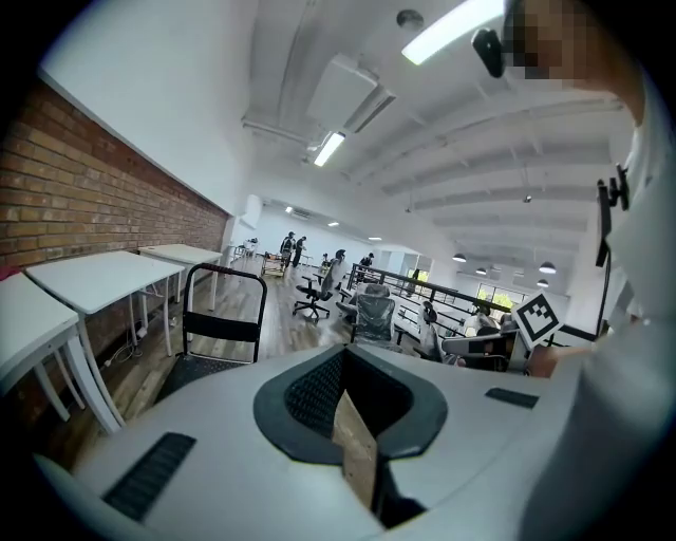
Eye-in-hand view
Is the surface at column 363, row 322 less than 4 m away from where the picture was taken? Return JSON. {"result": true}
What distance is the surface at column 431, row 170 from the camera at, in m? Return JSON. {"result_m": 3.09}
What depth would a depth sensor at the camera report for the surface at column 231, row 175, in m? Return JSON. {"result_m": 2.23}
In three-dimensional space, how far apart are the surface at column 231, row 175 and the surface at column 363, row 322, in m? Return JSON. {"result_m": 3.21}
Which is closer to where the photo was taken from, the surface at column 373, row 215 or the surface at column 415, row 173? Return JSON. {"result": "surface at column 415, row 173"}
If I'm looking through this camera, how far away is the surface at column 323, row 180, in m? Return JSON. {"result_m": 3.97}
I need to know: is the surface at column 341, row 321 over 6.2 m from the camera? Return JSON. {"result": false}
